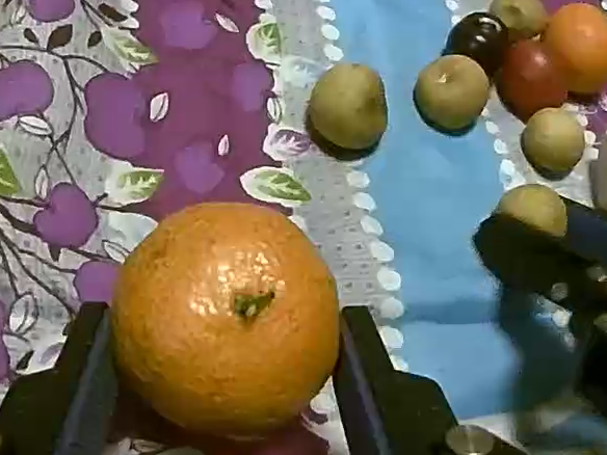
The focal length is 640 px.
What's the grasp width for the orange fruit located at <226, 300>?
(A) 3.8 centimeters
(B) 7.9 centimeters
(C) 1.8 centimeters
A
